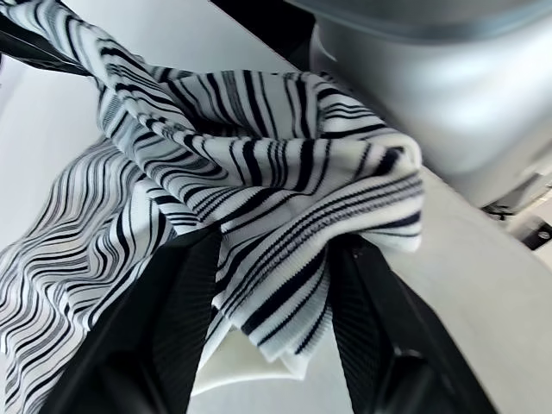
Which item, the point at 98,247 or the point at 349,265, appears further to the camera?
the point at 98,247

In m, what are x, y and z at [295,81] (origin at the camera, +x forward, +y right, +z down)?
(0.104, 0.007, -0.056)

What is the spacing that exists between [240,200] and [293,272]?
0.033 m

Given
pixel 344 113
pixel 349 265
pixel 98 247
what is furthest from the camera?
pixel 98 247

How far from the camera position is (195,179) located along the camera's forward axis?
11.0cm

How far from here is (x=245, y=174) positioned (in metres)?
0.101

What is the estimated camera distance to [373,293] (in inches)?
2.39

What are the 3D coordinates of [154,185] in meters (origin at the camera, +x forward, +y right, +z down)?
(0.124, -0.058, -0.017)

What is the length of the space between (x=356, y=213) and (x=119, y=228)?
5.00 inches

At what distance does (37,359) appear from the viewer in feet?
0.541

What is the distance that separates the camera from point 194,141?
105 millimetres

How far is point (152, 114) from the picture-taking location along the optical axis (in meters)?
0.114

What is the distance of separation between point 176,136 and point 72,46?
60mm

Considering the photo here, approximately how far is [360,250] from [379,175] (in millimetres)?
25

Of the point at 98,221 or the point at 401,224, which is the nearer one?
the point at 401,224

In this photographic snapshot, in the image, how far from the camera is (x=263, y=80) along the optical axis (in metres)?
0.110

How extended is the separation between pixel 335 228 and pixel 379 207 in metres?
0.014

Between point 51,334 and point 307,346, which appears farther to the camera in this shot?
point 51,334

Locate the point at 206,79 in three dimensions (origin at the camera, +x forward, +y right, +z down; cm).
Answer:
(12.1, -3.3, -6.5)

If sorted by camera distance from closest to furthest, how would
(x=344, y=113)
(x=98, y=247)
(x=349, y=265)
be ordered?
1. (x=349, y=265)
2. (x=344, y=113)
3. (x=98, y=247)

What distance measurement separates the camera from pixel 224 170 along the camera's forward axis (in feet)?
0.346

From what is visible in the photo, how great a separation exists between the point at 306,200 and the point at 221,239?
35 mm

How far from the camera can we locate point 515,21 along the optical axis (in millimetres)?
68
